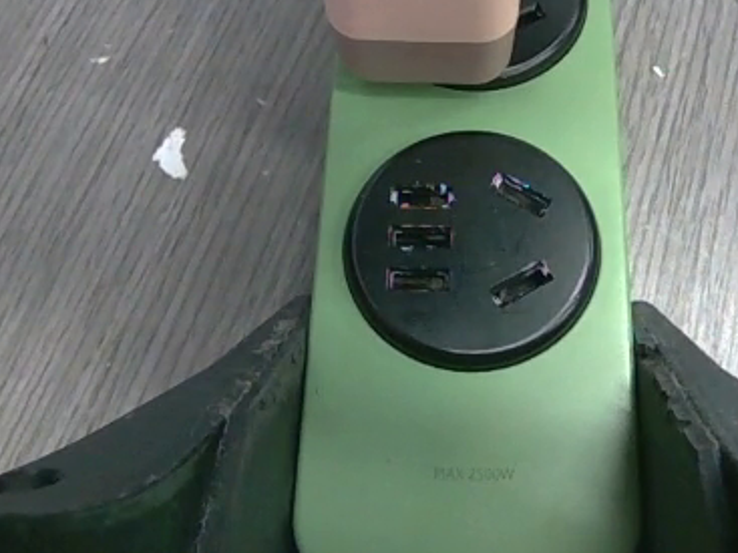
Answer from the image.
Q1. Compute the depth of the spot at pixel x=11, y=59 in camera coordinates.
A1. The spot at pixel x=11, y=59 appears at a camera distance of 0.181 meters.

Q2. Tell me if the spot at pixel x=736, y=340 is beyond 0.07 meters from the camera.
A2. yes

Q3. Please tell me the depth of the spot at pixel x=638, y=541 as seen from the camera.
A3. From the viewpoint of this photo, the spot at pixel x=638, y=541 is 0.110 meters away.

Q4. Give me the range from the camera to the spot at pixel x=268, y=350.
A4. The camera's distance to the spot at pixel x=268, y=350 comes out to 0.121 meters.

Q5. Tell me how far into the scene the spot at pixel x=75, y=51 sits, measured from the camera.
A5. The z-distance from the camera to the spot at pixel x=75, y=51 is 0.180 meters.

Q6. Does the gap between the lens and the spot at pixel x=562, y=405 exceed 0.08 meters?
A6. yes

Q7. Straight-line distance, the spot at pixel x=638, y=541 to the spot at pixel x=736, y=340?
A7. The 3D distance between the spot at pixel x=638, y=541 and the spot at pixel x=736, y=340 comes to 0.053 meters.

